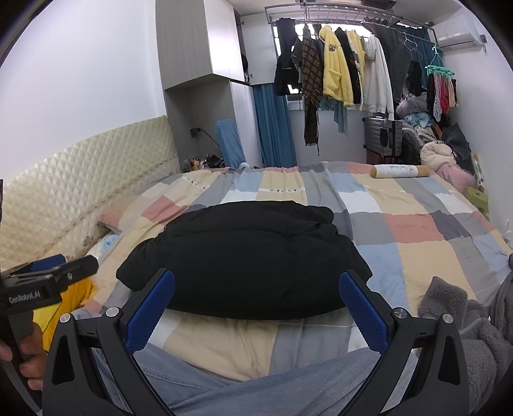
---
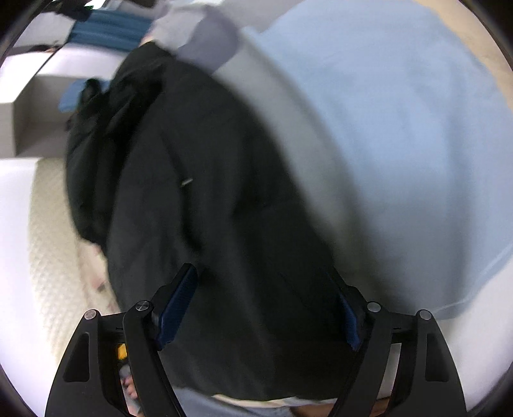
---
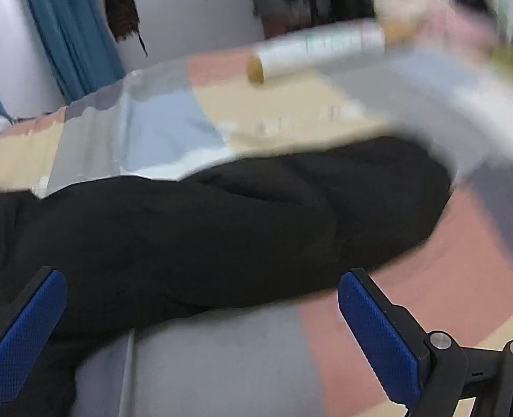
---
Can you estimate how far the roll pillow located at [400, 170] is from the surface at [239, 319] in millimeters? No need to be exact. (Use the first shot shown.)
1049 millimetres
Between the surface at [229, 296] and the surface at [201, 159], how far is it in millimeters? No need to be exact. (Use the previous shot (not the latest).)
95 millimetres
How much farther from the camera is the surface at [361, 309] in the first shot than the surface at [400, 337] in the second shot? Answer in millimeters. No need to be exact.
27 millimetres
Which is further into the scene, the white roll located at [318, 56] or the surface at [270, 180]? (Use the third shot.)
the white roll located at [318, 56]
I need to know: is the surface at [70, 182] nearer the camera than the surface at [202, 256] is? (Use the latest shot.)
no
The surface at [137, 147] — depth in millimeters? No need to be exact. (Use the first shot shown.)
1029 millimetres
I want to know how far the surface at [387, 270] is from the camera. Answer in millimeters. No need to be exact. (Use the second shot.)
81 millimetres
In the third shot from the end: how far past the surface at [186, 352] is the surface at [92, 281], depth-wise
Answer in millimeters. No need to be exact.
173 millimetres
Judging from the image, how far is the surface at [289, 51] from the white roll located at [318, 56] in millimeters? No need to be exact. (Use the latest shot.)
62 millimetres
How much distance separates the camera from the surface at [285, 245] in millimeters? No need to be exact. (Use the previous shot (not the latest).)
104 millimetres
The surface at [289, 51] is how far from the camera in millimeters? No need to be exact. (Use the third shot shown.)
555 millimetres
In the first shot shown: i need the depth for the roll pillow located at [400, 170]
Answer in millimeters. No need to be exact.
833 millimetres
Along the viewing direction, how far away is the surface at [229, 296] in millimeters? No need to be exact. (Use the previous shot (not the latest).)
104 millimetres
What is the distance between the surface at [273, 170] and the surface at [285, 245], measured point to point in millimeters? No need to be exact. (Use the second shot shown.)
46 millimetres
